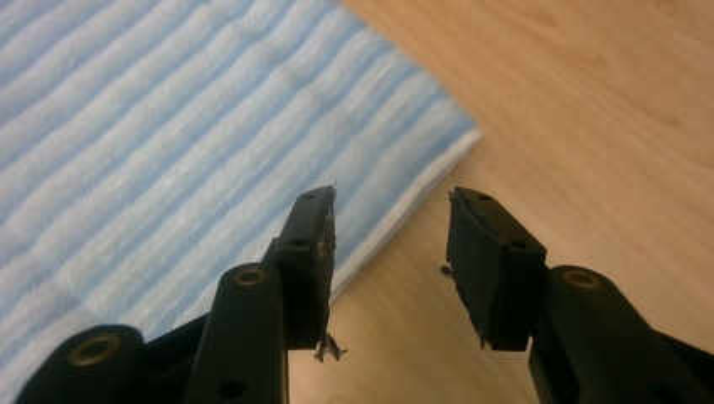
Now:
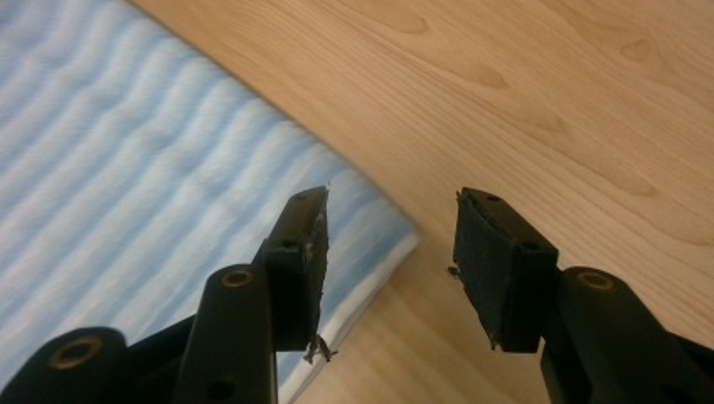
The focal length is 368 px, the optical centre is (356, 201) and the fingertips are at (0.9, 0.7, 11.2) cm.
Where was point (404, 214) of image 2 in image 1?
[471, 109]
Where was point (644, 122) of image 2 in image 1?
[671, 64]
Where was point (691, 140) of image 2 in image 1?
[709, 83]
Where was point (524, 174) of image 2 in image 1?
[568, 97]
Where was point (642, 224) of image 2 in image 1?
[666, 147]
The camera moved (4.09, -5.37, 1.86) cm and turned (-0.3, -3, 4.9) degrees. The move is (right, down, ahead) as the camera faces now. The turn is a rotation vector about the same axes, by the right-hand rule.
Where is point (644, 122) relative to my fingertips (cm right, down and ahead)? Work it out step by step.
Match in image 1: (671, 64)
Lens distortion: small
Without the rotation = (671, 64) rotated by (0.3, 3, -4.9) degrees = (693, 27)
Disparity in y = 27 - 122 = -95 px
Pixels from centre = 27 - 201 = -174 px
Depth = (focal length × move down - pixels from centre × move ahead) / disparity = (368 × (-5.37) - (-174) × 1.86) / (-95) = (-1976.16 - (-323.64)) / (-95) = -1652.52 / (-95) = 17.4 cm
Right of the camera ≈ 13.8 cm
Down from the camera ≈ -3.8 cm
From the fingertips = (right, down, depth) - fingertips = (13.8, -3.8, 17.4) - (0.9, 0.7, 11.2) = (12.9, -4.5, 6.2) cm
Would closing now pinch that exact spot? no
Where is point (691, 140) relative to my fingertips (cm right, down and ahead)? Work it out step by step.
Match in image 1: (709, 83)
Lens distortion: small
Without the rotation = (709, 83) rotated by (0.3, 3, -4.9) degrees = (736, 42)
Disparity in y = 42 - 140 = -98 px
Pixels from centre = 42 - 201 = -159 px
Depth = (focal length × move down - pixels from centre × move ahead) / disparity = (368 × (-5.37) - (-159) × 1.86) / (-98) = (-1976.16 - (-295.74)) / (-98) = -1680.42 / (-98) = 17.1 cm
Right of the camera = (x - centre x) × depth / focal length = (691 - 356) × 17.1 / 368 = 15.6 cm
Down from the camera = (y - centre y) × depth / focal length = (140 - 201) × 17.1 / 368 = -2.8 cm
From the fingertips = (right, down, depth) - fingertips = (15.6, -2.8, 17.1) - (0.9, 0.7, 11.2) = (14.7, -3.5, 5.9) cm
Would closing now pinch that exact spot? no
